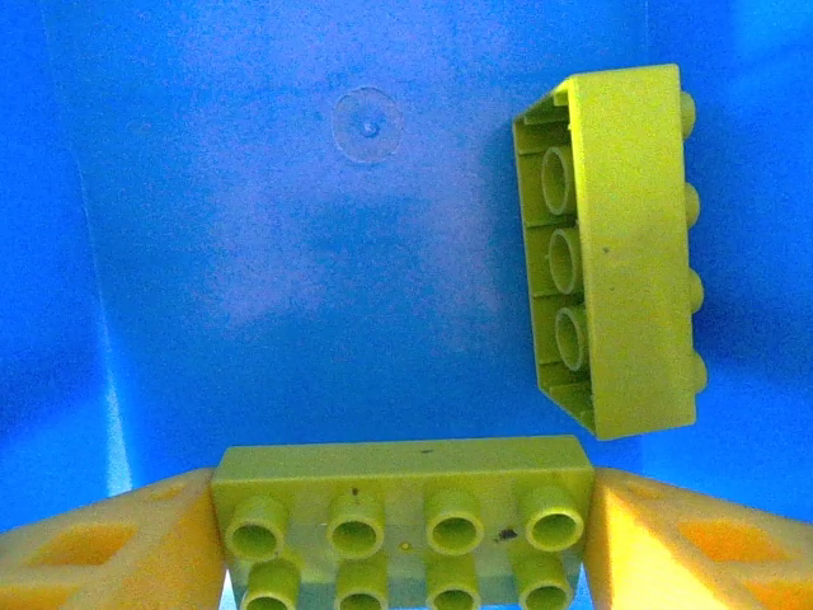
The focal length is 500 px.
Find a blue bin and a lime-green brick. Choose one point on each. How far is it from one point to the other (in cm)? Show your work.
Blue bin: pixel (318, 254), depth ~ 11.2 cm
Lime-green brick: pixel (404, 473), depth ~ 8.2 cm
Difference in the image plane ~ 4.3 cm
Depth difference = 11.2 - 8.2 = 3.0 cm
Distance = sqrt(difference in the image plane**2 + depth difference**2) = sqrt(4.3**2 + 3.0**2) = 5.2 cm
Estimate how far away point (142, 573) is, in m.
0.06
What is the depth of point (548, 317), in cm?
11.2
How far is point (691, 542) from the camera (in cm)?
6.5
